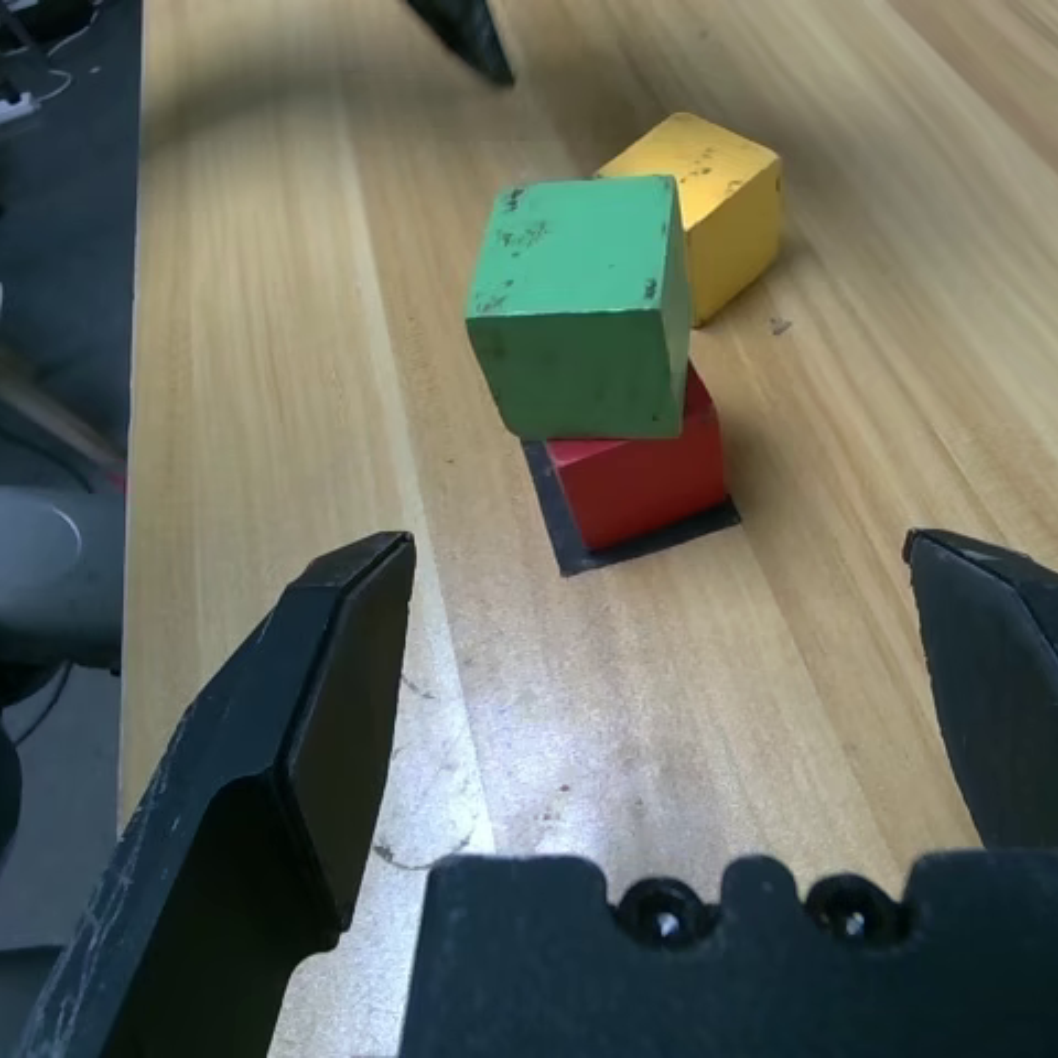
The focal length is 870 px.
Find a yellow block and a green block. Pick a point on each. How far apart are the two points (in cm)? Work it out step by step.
Yellow block: pixel (713, 203), depth ~ 23.7 cm
Green block: pixel (576, 303), depth ~ 17.0 cm
Gap across the image ~ 5.9 cm
Depth gap = 23.7 - 17.0 = 6.7 cm
Straight-line distance = sqrt(gap across the image**2 + depth gap**2) = sqrt(5.9**2 + 6.7**2) = 8.9 cm
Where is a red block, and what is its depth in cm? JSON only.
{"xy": [635, 474], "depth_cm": 21.0}
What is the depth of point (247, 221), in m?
0.33
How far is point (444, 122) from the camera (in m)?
0.34
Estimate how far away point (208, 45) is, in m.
0.41
